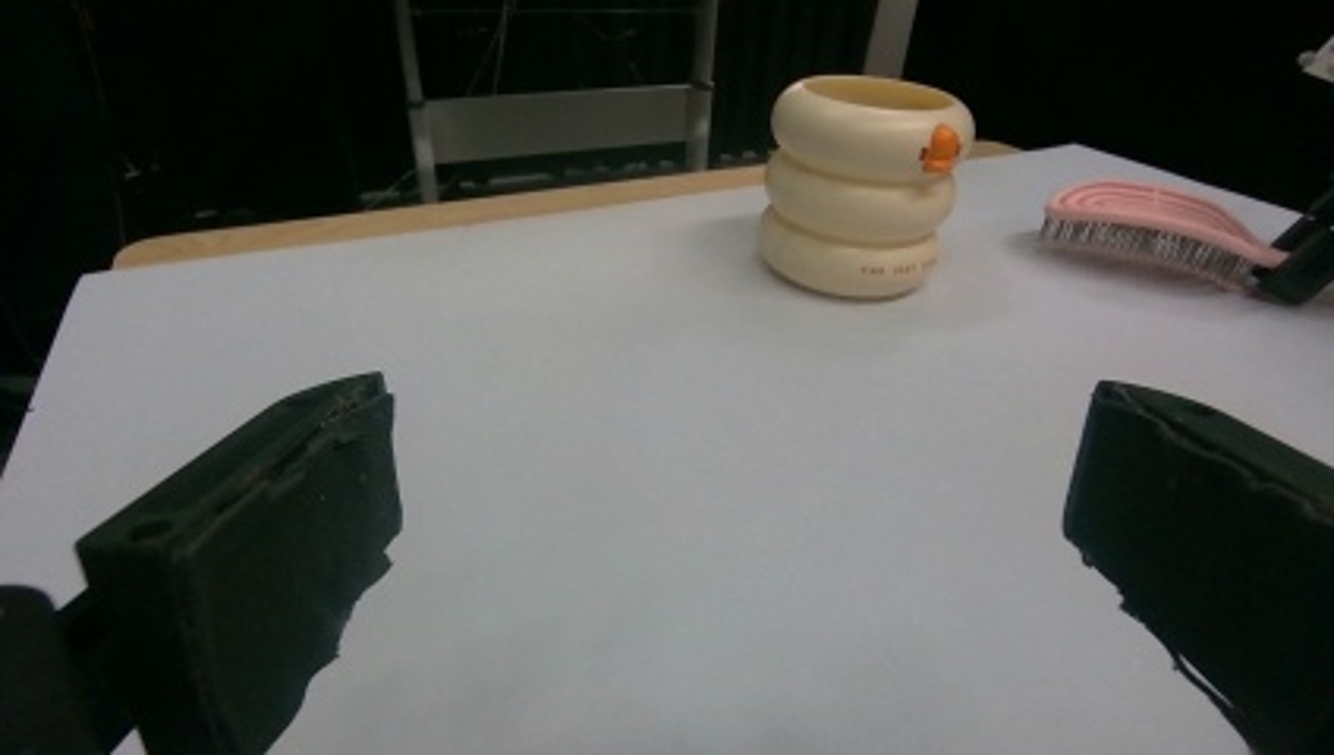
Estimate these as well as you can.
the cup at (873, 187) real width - 99 mm.
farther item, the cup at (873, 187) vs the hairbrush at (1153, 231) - The hairbrush.
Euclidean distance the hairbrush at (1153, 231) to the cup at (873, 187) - 211 mm.
